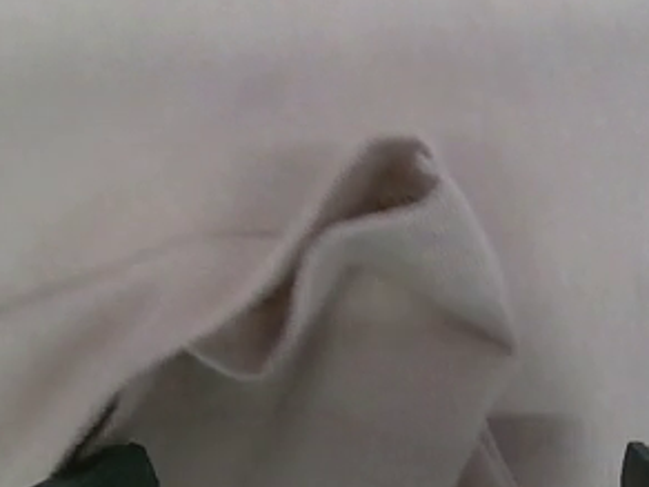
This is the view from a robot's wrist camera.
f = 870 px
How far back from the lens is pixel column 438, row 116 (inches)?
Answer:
approx. 6.2 inches
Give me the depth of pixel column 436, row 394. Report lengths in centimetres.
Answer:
approx. 15.5 centimetres
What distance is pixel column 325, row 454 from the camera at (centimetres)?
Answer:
approx. 15.7 centimetres
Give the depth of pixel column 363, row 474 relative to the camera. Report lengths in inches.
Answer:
approx. 6.2 inches
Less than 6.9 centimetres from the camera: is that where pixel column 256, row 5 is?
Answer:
no
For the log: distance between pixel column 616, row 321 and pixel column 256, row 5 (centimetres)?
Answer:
approx. 8.6 centimetres
